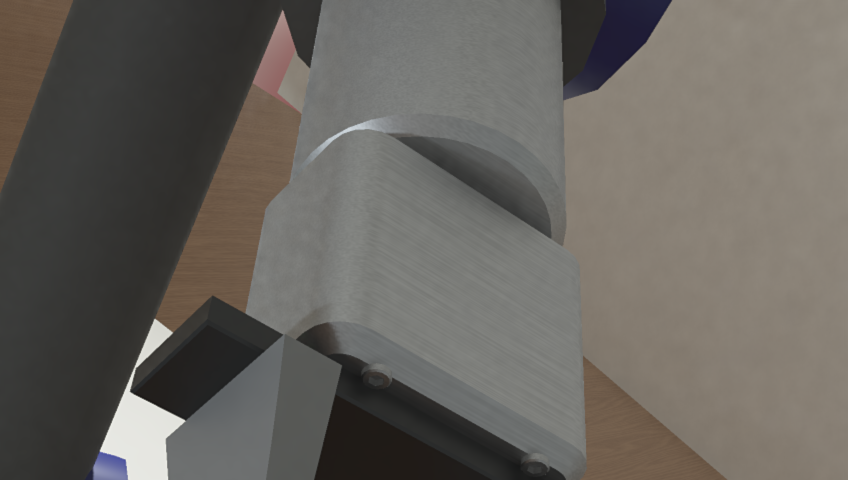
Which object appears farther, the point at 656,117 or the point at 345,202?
the point at 656,117

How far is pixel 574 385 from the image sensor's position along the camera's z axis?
25.8 centimetres

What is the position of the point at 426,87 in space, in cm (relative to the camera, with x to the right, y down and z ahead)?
(0.0, -2.9, 27.4)

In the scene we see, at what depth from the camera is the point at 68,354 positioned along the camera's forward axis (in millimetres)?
577

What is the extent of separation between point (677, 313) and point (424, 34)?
3.861m

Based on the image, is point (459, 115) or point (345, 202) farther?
point (459, 115)

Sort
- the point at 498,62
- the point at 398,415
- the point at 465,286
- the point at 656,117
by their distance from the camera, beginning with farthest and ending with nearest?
1. the point at 656,117
2. the point at 498,62
3. the point at 465,286
4. the point at 398,415

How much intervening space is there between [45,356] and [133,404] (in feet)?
1.712

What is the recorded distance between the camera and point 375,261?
0.789ft

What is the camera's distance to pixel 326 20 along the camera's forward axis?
0.314 meters

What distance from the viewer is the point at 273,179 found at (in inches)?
182.73

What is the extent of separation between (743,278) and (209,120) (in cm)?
348.8

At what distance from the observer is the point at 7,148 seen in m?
3.793

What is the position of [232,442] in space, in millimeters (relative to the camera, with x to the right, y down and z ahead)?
(-29, 31, 218)

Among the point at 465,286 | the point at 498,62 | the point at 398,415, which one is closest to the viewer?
the point at 398,415

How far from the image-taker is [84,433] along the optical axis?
1.969ft

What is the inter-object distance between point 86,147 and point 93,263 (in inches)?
1.82

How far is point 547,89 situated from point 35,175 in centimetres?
32.4

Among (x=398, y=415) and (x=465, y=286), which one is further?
(x=465, y=286)

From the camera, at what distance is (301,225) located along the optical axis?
25.7 cm

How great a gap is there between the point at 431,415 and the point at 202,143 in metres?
0.350

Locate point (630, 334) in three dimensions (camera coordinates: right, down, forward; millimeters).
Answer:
(600, 275, 4193)

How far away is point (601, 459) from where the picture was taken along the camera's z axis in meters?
3.567
